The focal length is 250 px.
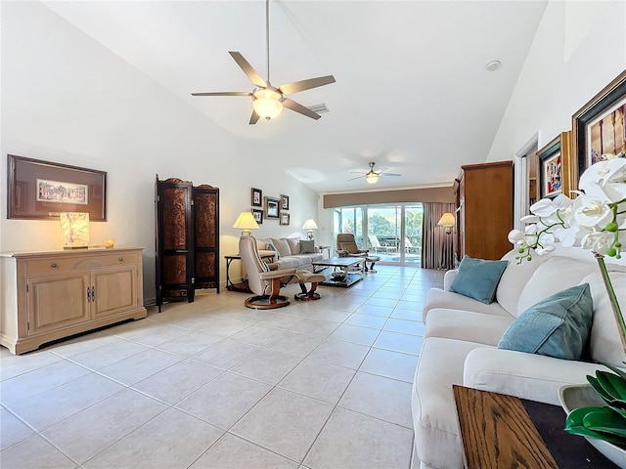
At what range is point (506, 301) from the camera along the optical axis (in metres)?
1.96

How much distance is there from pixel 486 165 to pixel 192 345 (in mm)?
3844

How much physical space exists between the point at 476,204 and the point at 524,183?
1.65 feet

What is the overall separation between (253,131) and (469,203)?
12.7ft

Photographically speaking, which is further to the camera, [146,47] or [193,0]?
[146,47]

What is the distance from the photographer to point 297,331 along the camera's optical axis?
103 inches

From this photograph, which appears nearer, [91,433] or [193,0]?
[91,433]

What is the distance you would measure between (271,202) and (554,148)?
17.0 feet

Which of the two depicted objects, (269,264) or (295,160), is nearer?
(269,264)

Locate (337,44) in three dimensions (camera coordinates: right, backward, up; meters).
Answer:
(0.27, -2.73, 2.07)

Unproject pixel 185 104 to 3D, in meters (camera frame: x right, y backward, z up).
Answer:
(-2.08, -4.08, 2.12)

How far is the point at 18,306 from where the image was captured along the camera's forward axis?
7.02ft

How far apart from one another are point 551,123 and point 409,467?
273 centimetres

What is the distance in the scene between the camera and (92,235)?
3047 millimetres

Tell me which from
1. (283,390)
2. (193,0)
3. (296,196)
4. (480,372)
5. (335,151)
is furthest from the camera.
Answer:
(296,196)

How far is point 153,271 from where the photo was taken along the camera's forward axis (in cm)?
375

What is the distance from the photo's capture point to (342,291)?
4355mm

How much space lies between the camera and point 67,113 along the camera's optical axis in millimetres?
2793

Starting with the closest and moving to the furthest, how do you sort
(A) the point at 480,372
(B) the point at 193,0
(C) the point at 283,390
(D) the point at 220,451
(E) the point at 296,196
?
(A) the point at 480,372 → (D) the point at 220,451 → (C) the point at 283,390 → (B) the point at 193,0 → (E) the point at 296,196

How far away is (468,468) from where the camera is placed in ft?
1.66

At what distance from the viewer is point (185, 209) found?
145 inches

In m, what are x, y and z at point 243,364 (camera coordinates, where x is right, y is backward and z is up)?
(-0.55, -1.98, -1.03)

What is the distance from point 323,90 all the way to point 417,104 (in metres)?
1.40
